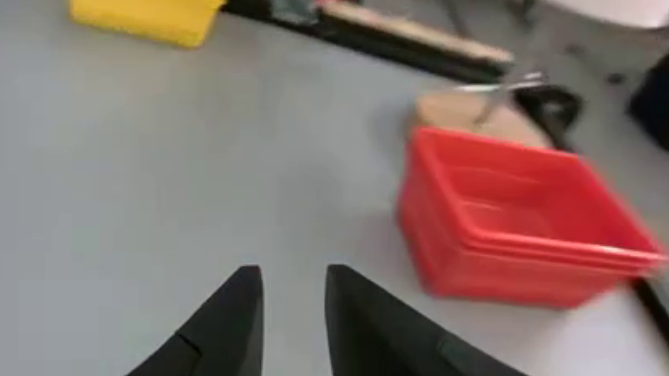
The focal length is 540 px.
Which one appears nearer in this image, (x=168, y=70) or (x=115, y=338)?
(x=115, y=338)

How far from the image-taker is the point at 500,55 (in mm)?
838

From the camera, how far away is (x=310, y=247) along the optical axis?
14.72 inches

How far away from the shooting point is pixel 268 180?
416 mm

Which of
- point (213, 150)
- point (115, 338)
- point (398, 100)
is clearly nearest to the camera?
point (115, 338)

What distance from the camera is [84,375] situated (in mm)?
243

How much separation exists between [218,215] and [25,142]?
146 millimetres

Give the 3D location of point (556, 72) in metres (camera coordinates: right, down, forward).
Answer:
(1.469, -0.775, 3.900)

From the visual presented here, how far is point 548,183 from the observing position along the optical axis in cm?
46.4

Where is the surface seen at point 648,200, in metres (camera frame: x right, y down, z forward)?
(1.475, 0.064, 2.802)

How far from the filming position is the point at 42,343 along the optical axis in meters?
0.246

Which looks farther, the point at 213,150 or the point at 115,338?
the point at 213,150

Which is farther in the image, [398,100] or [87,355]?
[398,100]

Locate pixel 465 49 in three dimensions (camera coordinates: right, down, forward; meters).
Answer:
(0.185, -0.201, 0.824)

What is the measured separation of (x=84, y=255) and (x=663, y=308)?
427mm

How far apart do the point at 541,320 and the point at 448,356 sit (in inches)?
14.25

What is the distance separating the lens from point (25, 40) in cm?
44.6

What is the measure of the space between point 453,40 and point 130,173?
1.976 feet

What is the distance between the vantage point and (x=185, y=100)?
463 mm

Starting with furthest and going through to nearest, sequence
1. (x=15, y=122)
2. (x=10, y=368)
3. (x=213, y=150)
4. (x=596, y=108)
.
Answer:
(x=596, y=108)
(x=213, y=150)
(x=15, y=122)
(x=10, y=368)

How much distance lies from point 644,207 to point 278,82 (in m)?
2.659

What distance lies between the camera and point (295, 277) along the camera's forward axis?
1.139ft

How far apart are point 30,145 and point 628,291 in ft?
1.556
